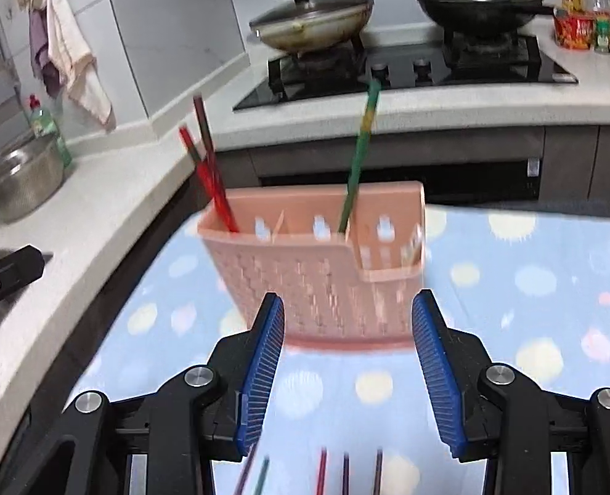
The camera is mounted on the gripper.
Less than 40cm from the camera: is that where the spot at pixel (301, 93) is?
No.
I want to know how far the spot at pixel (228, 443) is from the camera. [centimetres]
Around 6.9cm.
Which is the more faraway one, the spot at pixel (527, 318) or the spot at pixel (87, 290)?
The spot at pixel (87, 290).
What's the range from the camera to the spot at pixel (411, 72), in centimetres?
Around 76.2cm.
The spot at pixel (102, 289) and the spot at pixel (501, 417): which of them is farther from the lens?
The spot at pixel (102, 289).
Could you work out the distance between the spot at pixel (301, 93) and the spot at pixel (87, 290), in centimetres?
Around 60.5cm.
